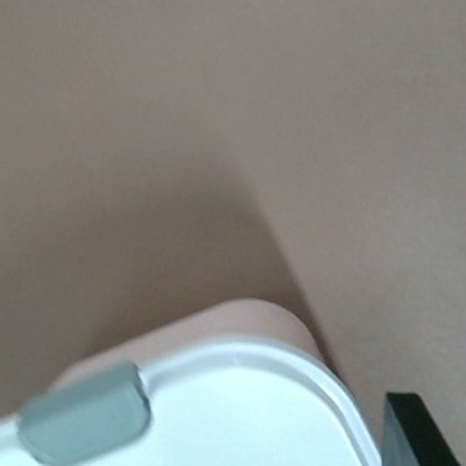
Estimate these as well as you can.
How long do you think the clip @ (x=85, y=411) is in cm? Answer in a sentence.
I'd say 6.7 cm.
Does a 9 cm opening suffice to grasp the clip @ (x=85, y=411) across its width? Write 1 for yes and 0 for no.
1
